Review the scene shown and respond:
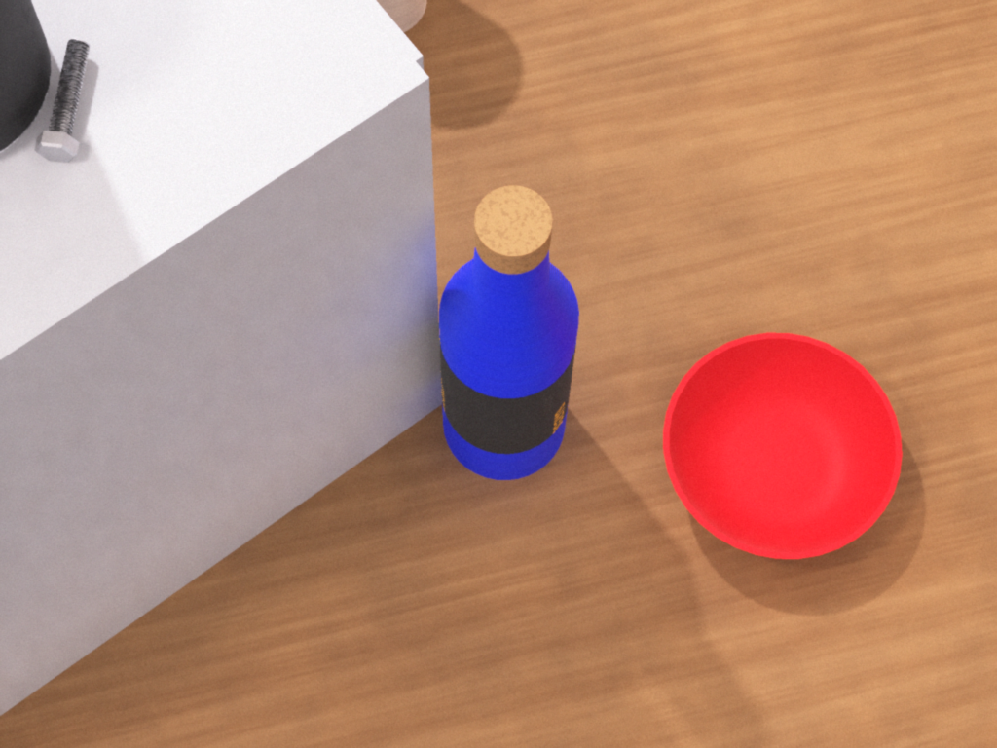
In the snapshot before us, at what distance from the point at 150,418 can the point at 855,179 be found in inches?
17.05

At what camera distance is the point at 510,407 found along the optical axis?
0.876 m

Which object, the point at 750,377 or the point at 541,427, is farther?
the point at 750,377

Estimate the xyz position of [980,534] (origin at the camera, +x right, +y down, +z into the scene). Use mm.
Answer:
(233, 77, 966)

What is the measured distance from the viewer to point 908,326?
100.4cm

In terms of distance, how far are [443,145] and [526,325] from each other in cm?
24.2

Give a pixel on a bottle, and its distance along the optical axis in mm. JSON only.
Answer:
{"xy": [507, 342], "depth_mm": 826}

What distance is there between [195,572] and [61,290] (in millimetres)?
317

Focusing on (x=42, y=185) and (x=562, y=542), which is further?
(x=562, y=542)

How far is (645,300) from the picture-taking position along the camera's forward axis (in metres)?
1.008

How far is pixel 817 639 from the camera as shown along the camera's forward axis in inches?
37.26

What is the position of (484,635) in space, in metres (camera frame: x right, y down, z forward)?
(-0.007, 0.123, 0.945)

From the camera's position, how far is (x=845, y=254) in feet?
3.340

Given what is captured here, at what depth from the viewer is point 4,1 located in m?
0.615

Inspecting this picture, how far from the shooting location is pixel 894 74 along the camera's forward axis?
3.463 ft

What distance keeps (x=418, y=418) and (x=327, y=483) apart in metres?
0.055

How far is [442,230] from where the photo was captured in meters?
1.020

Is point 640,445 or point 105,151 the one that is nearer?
point 105,151
